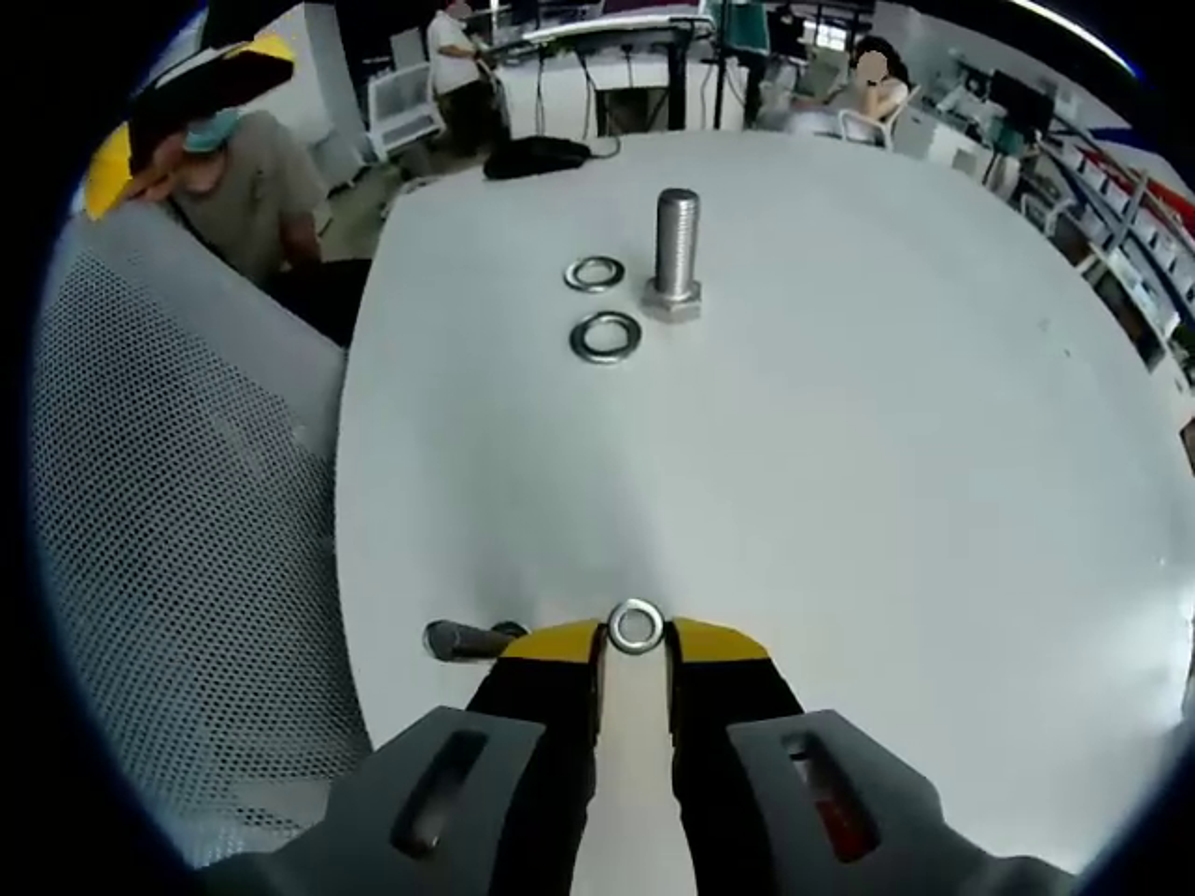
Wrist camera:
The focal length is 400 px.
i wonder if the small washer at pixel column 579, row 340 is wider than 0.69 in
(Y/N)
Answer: Y.
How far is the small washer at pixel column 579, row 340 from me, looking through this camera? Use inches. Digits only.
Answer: 7.5
